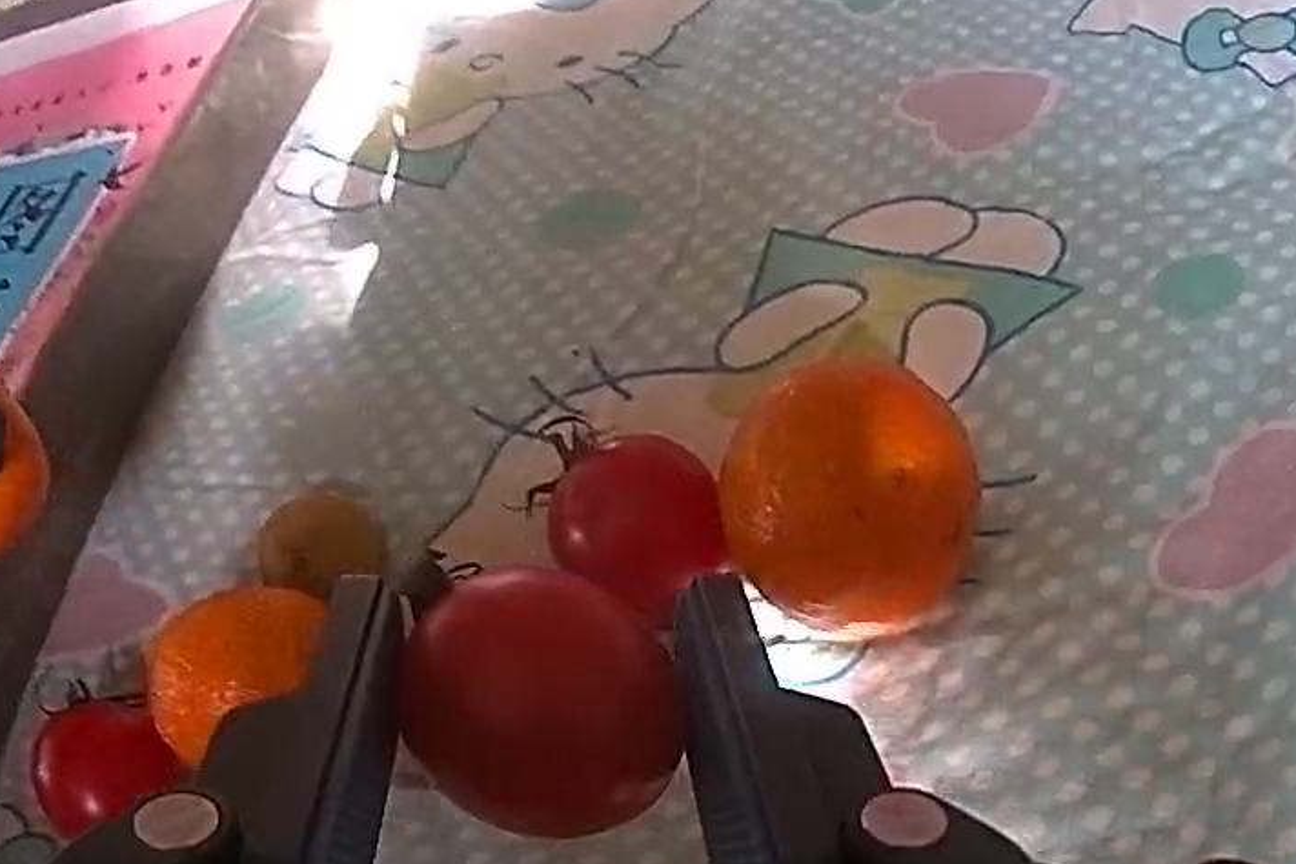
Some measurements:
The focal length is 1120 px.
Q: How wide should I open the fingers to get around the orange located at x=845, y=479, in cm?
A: The true width of the orange located at x=845, y=479 is 3.9 cm.
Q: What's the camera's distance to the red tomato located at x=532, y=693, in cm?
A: Along the camera's viewing axis, the red tomato located at x=532, y=693 is 10.5 cm out.
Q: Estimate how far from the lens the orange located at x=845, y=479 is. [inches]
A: In camera coordinates, the orange located at x=845, y=479 has a depth of 6.2 in.
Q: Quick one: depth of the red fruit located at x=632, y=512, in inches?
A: In camera coordinates, the red fruit located at x=632, y=512 has a depth of 7.0 in.
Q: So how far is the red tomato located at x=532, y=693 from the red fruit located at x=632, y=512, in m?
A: A string stretched from the red tomato located at x=532, y=693 to the red fruit located at x=632, y=512 would measure 0.074 m.
